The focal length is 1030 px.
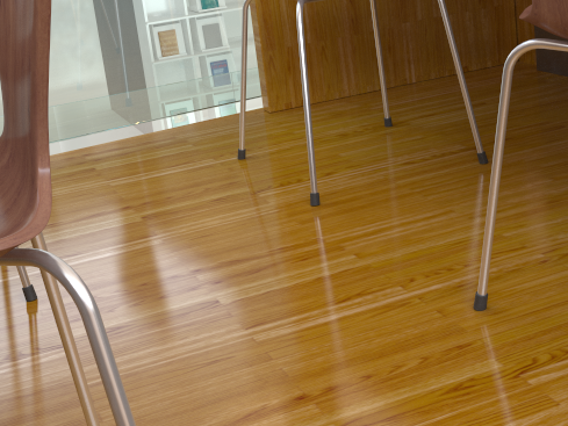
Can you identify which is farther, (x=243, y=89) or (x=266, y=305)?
(x=243, y=89)

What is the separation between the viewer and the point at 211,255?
5.58 feet

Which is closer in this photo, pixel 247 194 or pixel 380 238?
pixel 380 238

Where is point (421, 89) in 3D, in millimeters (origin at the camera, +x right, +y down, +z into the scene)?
(360, -323, 2682)

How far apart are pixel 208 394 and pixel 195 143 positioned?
1242 mm

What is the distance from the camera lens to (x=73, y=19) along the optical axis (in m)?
2.42

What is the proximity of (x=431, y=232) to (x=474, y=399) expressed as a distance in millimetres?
542

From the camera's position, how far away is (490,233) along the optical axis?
1.33 meters

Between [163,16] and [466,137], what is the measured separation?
0.82 m

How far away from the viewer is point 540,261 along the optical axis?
1.50 metres

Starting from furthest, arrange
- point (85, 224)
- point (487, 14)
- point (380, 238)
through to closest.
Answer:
point (487, 14) → point (85, 224) → point (380, 238)

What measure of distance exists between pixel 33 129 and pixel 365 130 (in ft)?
5.55

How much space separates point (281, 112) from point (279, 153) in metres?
0.41

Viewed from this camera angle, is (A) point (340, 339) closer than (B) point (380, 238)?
Yes

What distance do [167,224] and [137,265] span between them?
19cm

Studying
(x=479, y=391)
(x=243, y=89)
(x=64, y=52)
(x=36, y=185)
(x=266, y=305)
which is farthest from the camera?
(x=64, y=52)

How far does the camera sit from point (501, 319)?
1341mm

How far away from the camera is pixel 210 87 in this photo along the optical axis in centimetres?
261

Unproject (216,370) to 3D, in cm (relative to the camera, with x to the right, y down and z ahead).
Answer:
(-8, 20, 131)

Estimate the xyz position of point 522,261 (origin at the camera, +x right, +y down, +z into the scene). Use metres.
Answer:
(0.35, 0.07, 1.51)

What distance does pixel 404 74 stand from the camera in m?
2.75

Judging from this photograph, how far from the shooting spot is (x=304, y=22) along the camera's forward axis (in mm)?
2606

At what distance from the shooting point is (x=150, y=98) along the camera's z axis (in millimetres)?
2547
